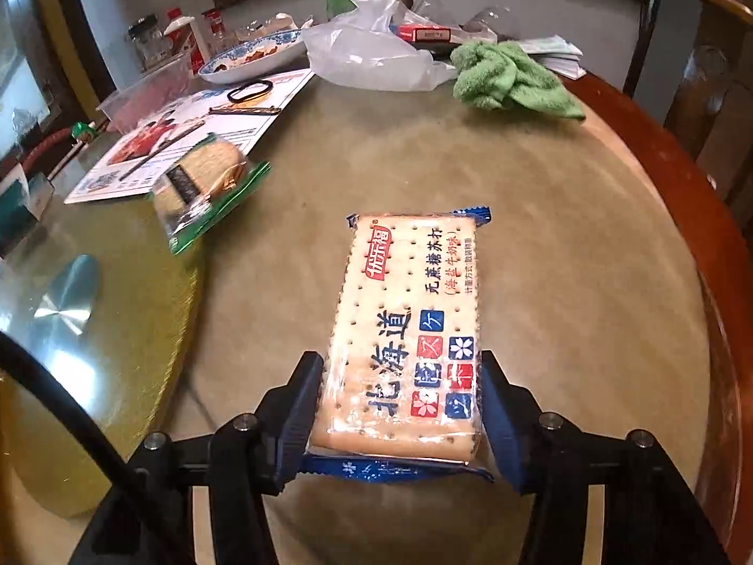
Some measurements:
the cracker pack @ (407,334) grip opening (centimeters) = 5.5
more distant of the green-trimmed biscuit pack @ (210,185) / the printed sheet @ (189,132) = printed sheet
